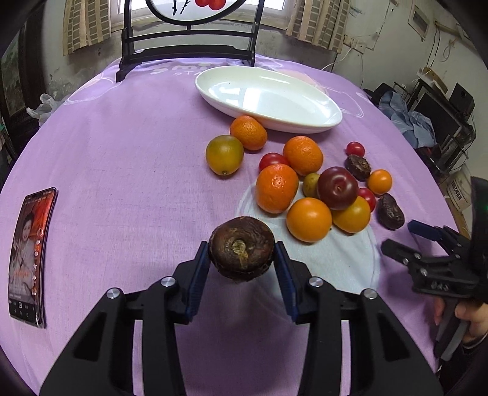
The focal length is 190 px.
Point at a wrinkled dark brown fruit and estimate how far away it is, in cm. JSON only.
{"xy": [241, 244], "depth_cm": 10.7}
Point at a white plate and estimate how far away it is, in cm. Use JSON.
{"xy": [285, 103], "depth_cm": 29.8}
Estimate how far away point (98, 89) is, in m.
0.274
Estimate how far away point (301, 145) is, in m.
0.177
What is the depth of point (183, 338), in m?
0.099
